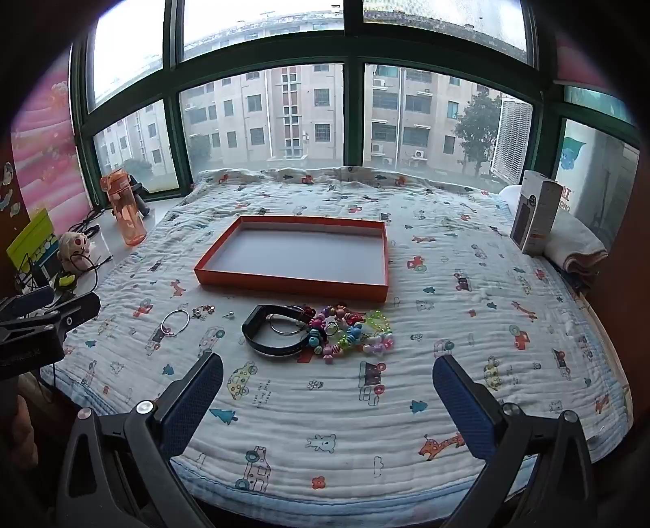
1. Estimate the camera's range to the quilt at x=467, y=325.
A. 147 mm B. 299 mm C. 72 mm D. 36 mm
B. 299 mm
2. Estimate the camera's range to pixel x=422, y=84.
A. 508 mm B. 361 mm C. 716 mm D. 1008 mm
A. 508 mm
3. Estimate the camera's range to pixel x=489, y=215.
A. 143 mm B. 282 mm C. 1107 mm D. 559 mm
D. 559 mm
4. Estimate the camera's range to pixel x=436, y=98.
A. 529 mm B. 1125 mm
A. 529 mm
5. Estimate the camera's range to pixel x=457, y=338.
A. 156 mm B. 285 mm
B. 285 mm
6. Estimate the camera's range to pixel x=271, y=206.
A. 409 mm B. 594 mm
B. 594 mm
